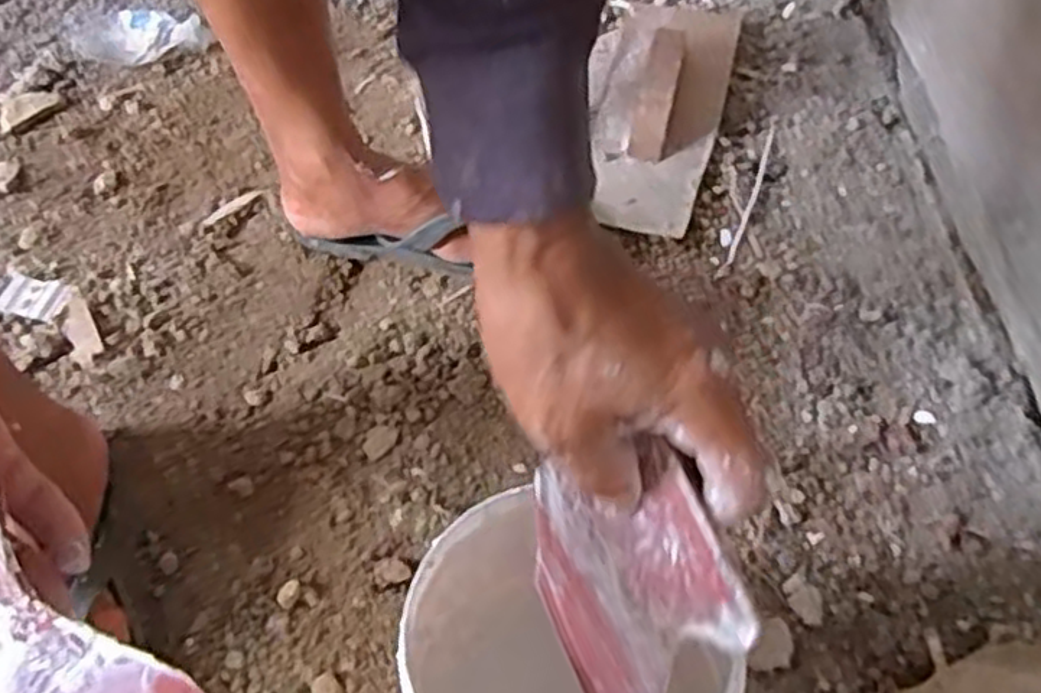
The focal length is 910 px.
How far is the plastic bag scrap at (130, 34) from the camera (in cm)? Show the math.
Endpoints: (66, 38), (212, 38)
Actual size ≈ 17.7 cm
Size in the image = 212 - 66 = 146 px
Distance from the camera = focal length × actual size / size in the image = 910 × 17.7 / 146 = 110.3 cm
